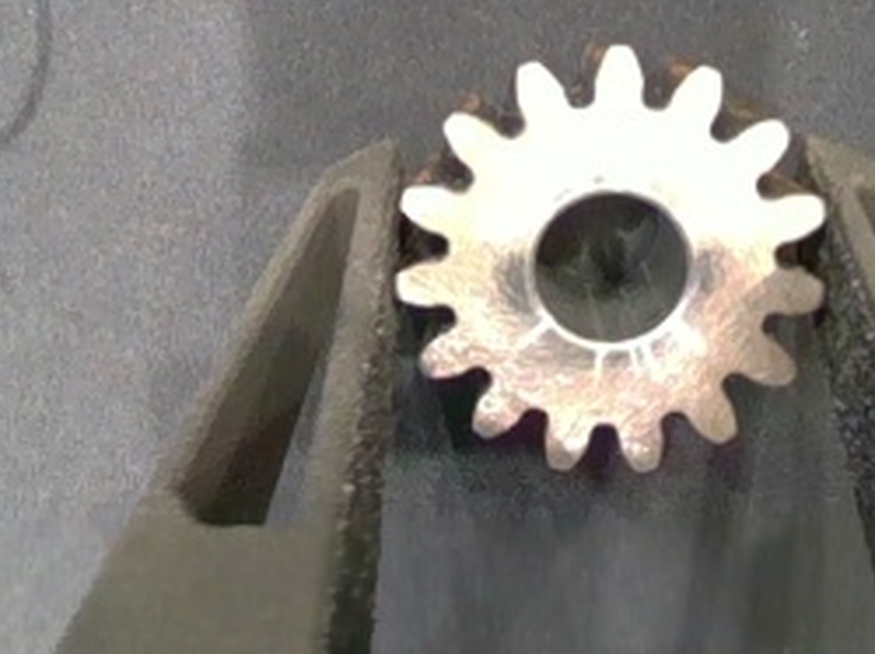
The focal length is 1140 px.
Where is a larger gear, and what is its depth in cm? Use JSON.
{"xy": [610, 281], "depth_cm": 12.5}
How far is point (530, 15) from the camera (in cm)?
12.9
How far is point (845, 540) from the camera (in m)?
0.142
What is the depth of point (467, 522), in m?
0.142
